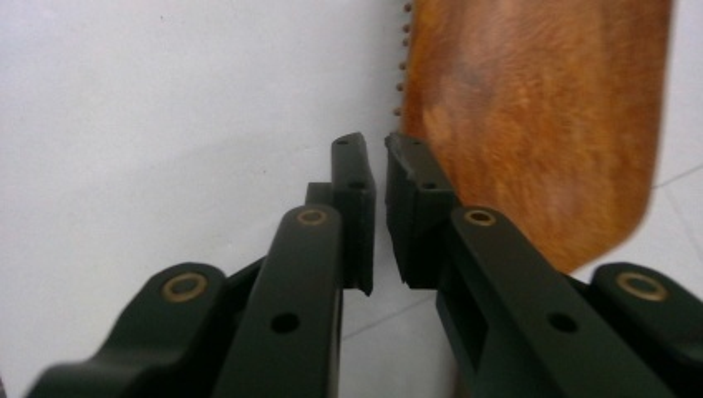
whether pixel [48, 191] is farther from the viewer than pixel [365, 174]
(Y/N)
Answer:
Y
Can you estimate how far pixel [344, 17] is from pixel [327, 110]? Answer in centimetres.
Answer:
approximately 4 cm
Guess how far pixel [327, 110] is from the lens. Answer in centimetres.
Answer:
approximately 14 cm
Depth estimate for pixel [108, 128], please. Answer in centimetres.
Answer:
approximately 13 cm
